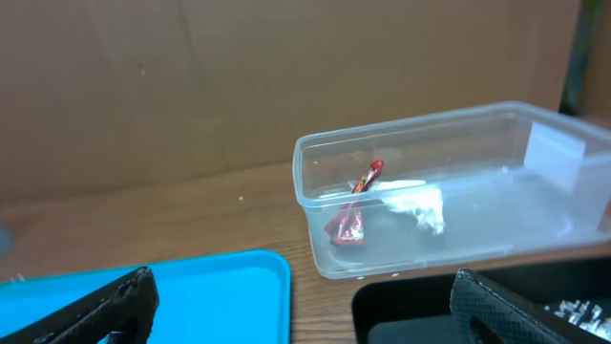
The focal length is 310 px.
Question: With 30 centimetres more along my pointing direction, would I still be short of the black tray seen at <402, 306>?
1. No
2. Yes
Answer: 1

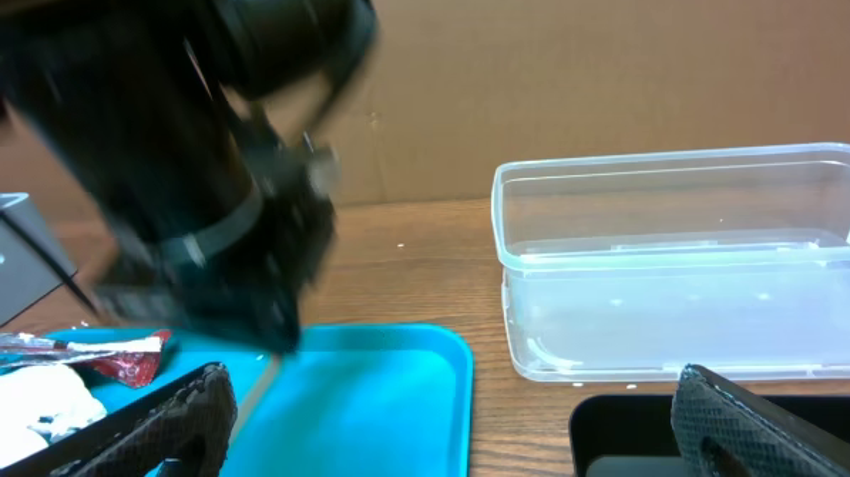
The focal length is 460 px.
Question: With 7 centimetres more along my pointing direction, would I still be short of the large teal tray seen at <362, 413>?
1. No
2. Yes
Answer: 2

